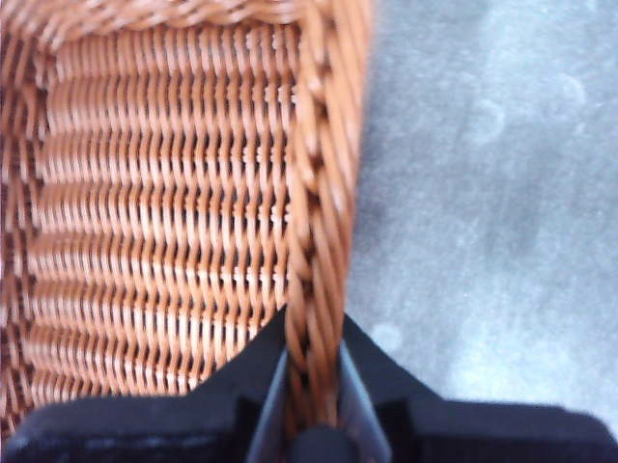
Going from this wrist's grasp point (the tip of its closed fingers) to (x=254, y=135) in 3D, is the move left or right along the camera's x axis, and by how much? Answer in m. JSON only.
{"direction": "left", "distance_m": 0.022}

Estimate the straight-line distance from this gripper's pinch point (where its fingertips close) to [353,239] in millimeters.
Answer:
41

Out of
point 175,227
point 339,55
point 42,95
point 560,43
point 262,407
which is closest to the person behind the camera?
point 262,407

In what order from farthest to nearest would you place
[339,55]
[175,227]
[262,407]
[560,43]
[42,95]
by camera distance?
[42,95]
[175,227]
[560,43]
[339,55]
[262,407]

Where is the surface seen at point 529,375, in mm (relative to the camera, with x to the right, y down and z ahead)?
(72, 50, 149)

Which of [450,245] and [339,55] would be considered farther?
[450,245]

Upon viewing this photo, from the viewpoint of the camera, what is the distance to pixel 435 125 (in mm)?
155

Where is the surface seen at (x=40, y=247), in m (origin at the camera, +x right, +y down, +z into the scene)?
(-0.122, 0.008, 0.193)

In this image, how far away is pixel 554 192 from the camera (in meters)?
0.144

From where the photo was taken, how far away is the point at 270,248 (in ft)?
0.522

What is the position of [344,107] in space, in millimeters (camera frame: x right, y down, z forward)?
(6, -27, 95)

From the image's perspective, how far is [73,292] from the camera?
185mm

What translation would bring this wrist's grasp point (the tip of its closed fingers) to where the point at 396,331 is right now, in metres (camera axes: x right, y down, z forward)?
(0.030, 0.012, 0.028)

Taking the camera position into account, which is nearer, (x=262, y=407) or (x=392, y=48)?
(x=262, y=407)

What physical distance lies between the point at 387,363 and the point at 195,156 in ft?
0.358

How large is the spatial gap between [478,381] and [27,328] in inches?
7.48

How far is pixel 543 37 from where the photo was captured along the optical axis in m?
0.143

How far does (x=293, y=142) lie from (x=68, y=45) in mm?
113

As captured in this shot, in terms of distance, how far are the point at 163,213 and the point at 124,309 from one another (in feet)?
0.140

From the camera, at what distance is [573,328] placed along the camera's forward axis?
144 mm

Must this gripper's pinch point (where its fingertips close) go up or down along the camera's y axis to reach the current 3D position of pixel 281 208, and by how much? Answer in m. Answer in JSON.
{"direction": "up", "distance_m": 0.034}

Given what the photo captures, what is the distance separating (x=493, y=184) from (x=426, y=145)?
2.7cm

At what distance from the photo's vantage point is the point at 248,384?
0.083 m

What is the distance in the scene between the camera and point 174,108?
16.6 cm

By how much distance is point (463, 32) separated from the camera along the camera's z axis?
15.1 centimetres

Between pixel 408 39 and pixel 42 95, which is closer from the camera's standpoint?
pixel 408 39

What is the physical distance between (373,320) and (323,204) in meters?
0.082
